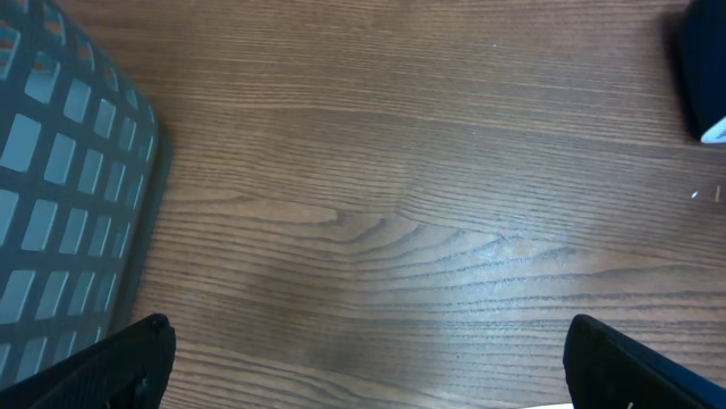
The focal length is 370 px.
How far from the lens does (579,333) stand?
0.277ft

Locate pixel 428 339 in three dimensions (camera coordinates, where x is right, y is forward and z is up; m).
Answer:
(0.048, 0.276, -0.100)

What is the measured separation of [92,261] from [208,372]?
0.386ft

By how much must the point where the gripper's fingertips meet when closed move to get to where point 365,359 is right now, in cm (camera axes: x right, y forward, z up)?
(0.2, 18.1, -8.1)

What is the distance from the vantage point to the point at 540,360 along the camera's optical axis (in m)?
0.266

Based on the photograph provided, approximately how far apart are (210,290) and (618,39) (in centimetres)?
40.8

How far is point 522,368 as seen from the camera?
26.6cm

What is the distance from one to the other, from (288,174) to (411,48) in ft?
0.521

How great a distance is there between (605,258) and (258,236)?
273 millimetres

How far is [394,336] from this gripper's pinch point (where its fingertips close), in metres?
0.195

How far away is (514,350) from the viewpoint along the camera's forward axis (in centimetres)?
26.9

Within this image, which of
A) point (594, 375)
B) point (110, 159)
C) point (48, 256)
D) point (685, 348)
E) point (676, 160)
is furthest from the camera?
point (676, 160)

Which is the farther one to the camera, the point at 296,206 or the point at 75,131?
the point at 296,206

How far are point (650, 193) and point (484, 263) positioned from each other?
14.2cm

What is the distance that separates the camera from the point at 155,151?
0.941ft

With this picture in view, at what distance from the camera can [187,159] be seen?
326 millimetres

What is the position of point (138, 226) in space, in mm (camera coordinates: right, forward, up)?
(-175, 284, -16)

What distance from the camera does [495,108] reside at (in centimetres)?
31.3

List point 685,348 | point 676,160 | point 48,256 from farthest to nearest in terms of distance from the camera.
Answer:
1. point 676,160
2. point 685,348
3. point 48,256

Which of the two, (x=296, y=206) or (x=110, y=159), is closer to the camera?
(x=110, y=159)

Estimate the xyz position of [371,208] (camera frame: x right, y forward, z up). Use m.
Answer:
(0.006, 0.302, -0.002)

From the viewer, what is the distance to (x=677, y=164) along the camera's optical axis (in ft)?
0.950

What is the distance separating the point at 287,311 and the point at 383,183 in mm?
128

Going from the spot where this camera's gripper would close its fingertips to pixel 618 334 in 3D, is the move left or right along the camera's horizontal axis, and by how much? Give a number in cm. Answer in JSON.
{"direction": "right", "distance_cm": 5.5}

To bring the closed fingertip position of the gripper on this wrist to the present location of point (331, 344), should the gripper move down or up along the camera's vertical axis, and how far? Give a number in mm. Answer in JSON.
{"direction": "down", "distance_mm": 72}

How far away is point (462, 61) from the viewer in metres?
0.326

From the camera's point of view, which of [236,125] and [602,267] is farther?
[236,125]
